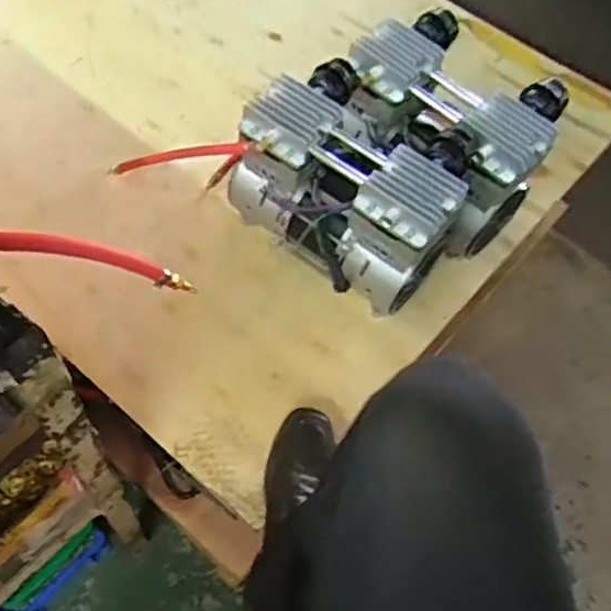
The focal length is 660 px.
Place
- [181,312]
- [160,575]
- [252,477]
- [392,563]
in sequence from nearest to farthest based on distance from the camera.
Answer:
1. [392,563]
2. [252,477]
3. [181,312]
4. [160,575]

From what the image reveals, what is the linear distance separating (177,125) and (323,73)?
1.008 feet

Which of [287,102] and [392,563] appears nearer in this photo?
[392,563]

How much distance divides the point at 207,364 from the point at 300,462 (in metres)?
0.196

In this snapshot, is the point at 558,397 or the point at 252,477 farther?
the point at 558,397

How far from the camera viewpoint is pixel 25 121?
105.7 centimetres

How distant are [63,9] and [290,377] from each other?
0.745 metres

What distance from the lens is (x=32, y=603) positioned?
3.262 feet

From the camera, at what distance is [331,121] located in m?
0.874

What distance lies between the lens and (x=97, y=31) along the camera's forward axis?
1.108 metres

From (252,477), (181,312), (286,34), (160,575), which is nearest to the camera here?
(252,477)

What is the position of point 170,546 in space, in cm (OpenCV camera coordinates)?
(-23.0, 41.3, 107.4)

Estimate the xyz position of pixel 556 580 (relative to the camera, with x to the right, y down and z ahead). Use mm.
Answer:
(152, 168, 403)

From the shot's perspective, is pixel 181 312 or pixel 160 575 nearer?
pixel 181 312

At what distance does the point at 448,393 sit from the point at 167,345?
0.563 meters

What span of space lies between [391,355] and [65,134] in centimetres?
64.2

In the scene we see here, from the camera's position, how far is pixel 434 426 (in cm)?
40.1

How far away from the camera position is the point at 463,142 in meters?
0.874

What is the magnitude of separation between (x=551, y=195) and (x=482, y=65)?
0.270 m

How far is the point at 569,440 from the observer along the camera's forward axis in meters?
1.421

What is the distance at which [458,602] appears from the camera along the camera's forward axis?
16.04 inches

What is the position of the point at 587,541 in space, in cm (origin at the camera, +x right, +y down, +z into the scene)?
(51.7, 43.8, 123.9)

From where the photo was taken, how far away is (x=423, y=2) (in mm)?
1273
